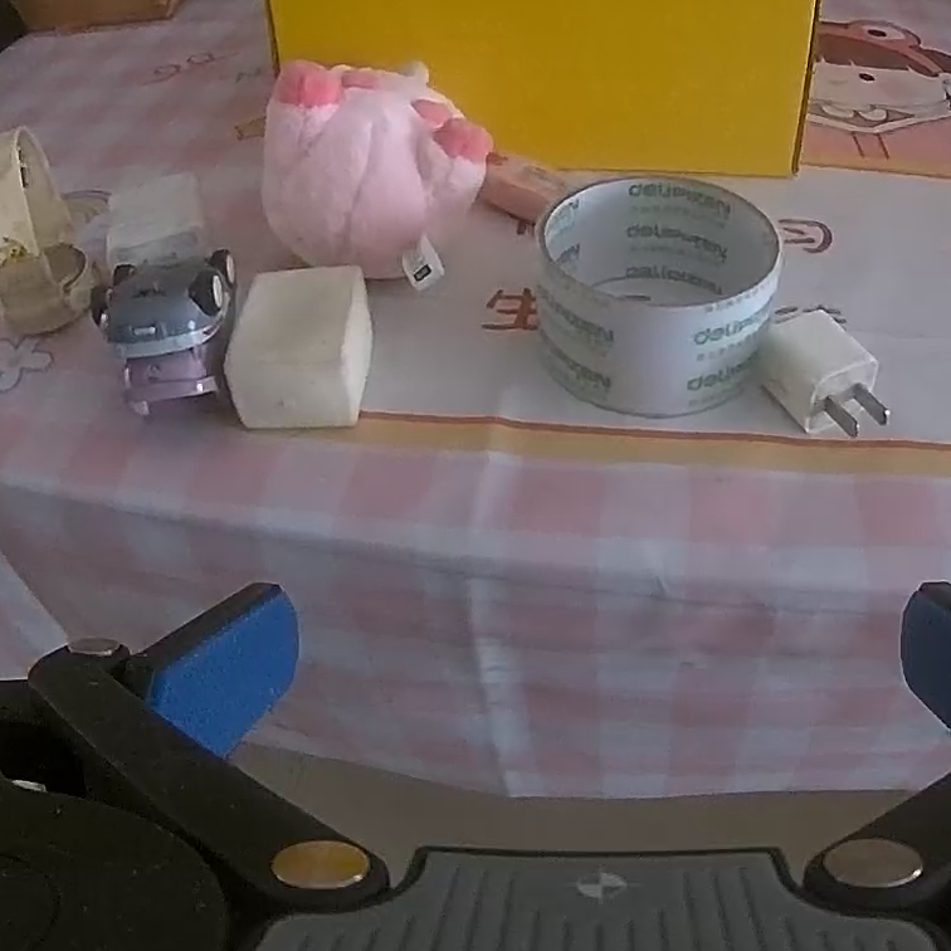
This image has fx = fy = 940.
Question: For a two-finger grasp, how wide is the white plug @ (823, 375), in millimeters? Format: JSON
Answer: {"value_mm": 33}

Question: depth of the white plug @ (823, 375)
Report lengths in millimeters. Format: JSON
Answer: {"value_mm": 289}

